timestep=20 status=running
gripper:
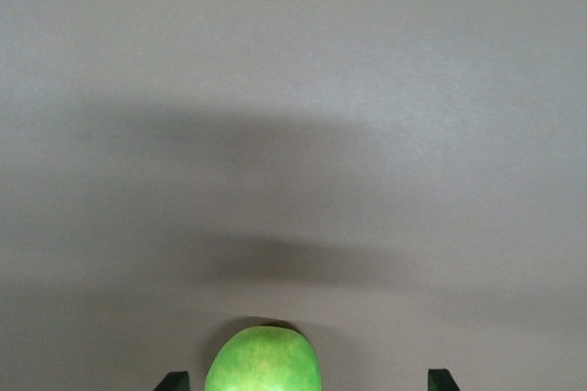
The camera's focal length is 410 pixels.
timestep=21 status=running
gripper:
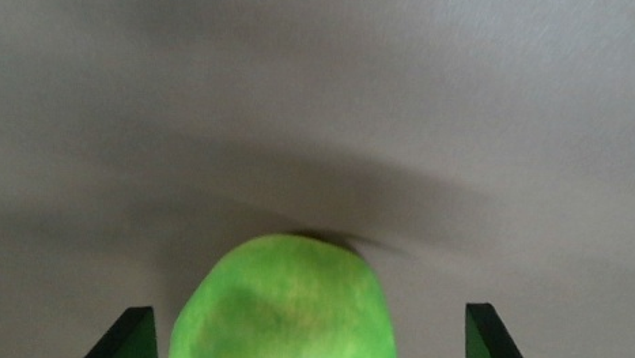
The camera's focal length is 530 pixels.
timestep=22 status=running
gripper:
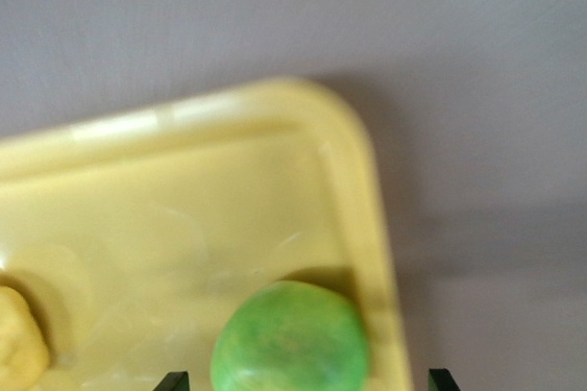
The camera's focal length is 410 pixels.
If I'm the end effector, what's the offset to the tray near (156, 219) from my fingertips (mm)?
Left 91 mm; up 58 mm; forward 74 mm.
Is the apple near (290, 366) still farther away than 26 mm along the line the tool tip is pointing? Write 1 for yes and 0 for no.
0
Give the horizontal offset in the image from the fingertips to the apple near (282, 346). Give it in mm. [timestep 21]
Left 8 mm.
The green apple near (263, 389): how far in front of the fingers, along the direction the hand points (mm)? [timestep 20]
80 mm.
